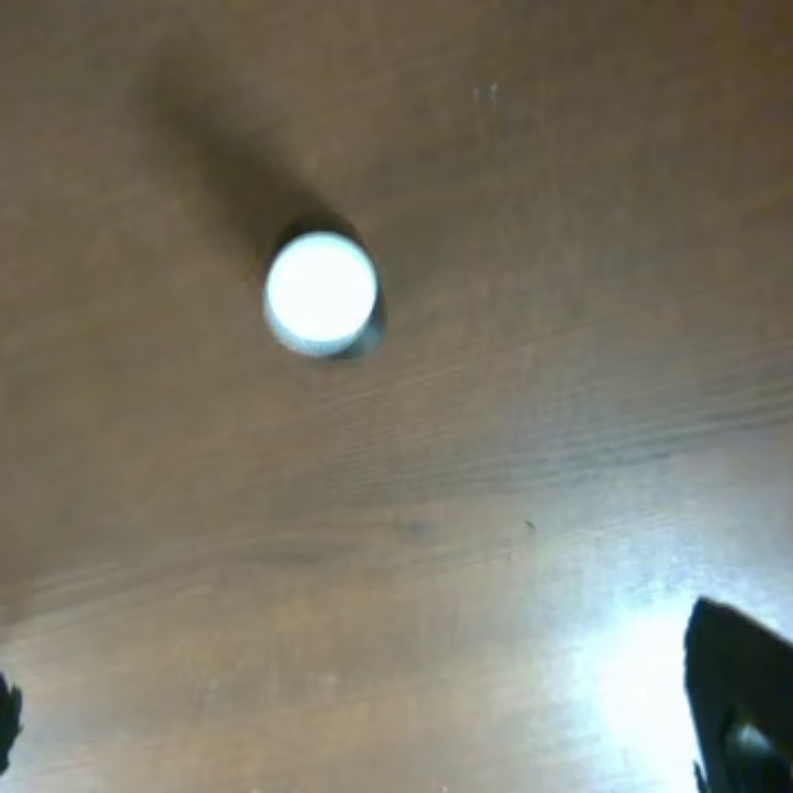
tool tip to the white cap at (320,289), distance please
(Unit: centimetres)

11.9

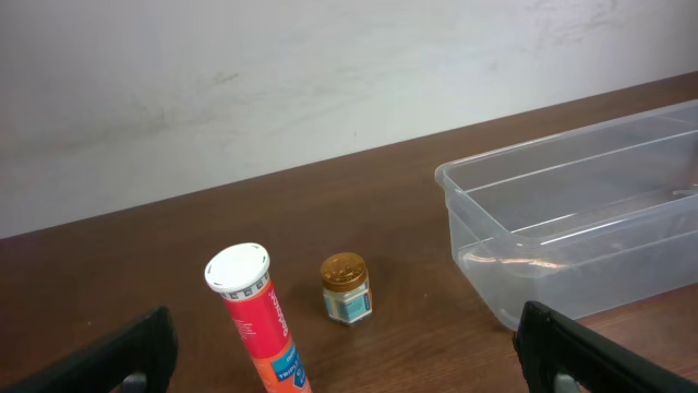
tool tip to the small amber jar at (343,271), distance please
(Unit: centimetres)

19.8

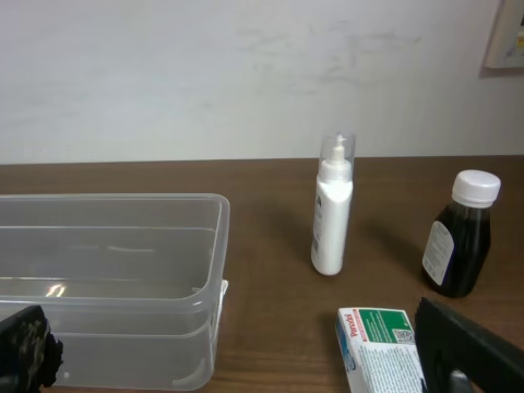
tool tip to the white cap at (476,185), distance please
(Unit: centimetres)

27.4

